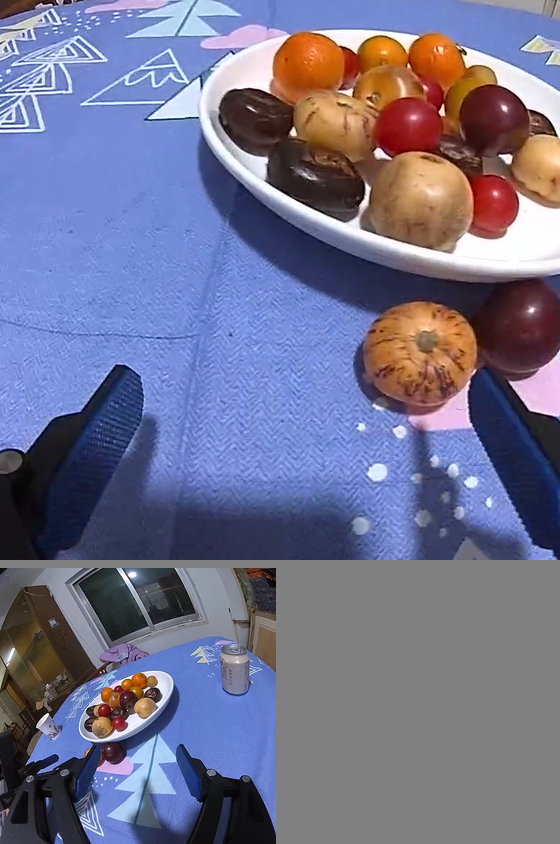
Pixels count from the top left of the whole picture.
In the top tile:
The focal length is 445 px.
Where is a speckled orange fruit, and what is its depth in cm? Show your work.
Location: (421, 353)
Endpoints: (401, 403), (438, 304)
Apparent size = sqrt((438 - 401)^2 + (403 - 304)^2) = 106 px
Actual size: about 3.7 cm
Distance from the camera = focal length * actual size / apparent size = 445 * 3.7 / 106 = 15.5 cm
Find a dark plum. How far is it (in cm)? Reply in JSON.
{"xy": [521, 327], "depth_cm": 15.1}
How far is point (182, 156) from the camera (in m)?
0.245
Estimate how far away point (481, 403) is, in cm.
10.4
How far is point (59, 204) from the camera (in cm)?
21.4
